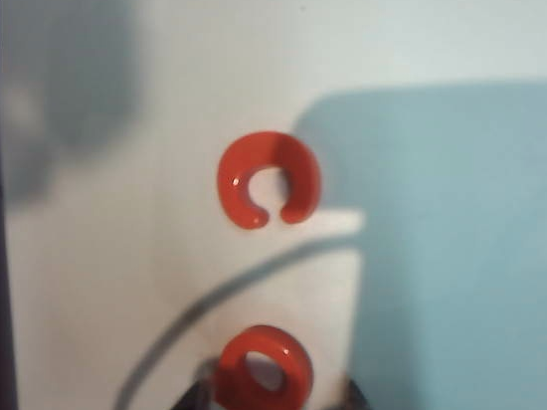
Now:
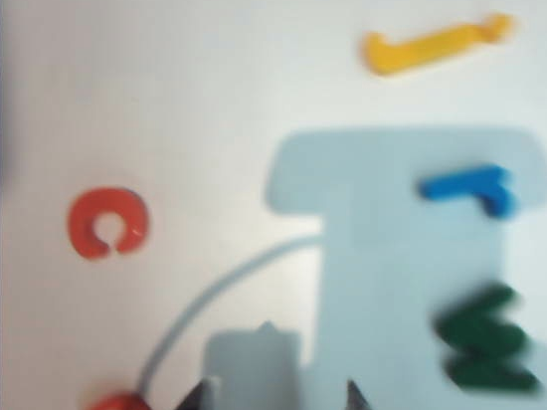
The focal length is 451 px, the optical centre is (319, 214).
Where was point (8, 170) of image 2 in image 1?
[143, 107]
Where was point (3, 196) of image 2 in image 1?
[136, 141]
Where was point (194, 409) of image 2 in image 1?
on the gripper
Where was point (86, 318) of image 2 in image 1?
[235, 304]
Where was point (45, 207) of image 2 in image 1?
[188, 157]
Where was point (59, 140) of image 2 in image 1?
[208, 69]
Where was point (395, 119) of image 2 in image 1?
out of view
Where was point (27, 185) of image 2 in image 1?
[166, 127]
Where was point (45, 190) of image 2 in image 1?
[189, 135]
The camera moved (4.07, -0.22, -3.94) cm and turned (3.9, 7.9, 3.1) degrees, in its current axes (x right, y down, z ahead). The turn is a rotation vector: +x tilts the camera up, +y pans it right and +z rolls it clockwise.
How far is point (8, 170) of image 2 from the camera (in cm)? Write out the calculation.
In image 1: (143, 107)
Lens distortion: small
Corrected for the turn = (143, 107) rotated by (-3.9, -7.9, -3.1) degrees = (65, 145)
Parallax in x = 65 - 8 = 57 px
Pixels from centre = 65 - 319 = -254 px
Depth = (focal length · move right - pixels from centre · move ahead) / parallax = (451 · 4.07 - (-254) · (-3.94)) / 57 = (1835.57 - 1000.76) / 57 = 834.81 / 57 = 14.6 cm
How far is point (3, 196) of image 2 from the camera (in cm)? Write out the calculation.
In image 1: (136, 141)
Lens distortion: small
Corrected for the turn = (136, 141) rotated by (-3.9, -7.9, -3.1) degrees = (58, 181)
Parallax in x = 58 - 3 = 55 px
Pixels from centre = 58 - 319 = -261 px
Depth = (focal length · move right - pixels from centre · move ahead) / parallax = (451 · 4.07 - (-261) · (-3.94)) / 55 = (1835.57 - 1028.34) / 55 = 807.23 / 55 = 14.7 cm
